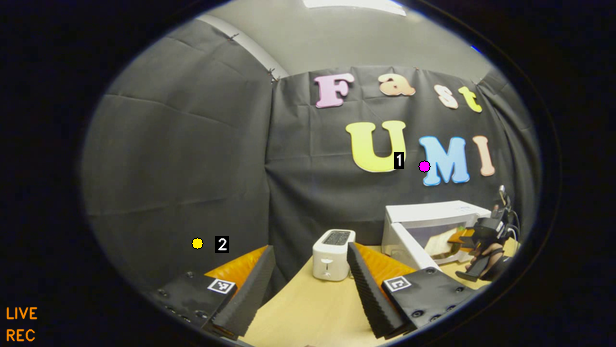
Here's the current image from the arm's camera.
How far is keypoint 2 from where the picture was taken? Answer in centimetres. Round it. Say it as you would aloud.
Forty-three centimetres.

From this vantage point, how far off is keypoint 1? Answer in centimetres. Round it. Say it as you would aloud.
Sixty-eight centimetres.

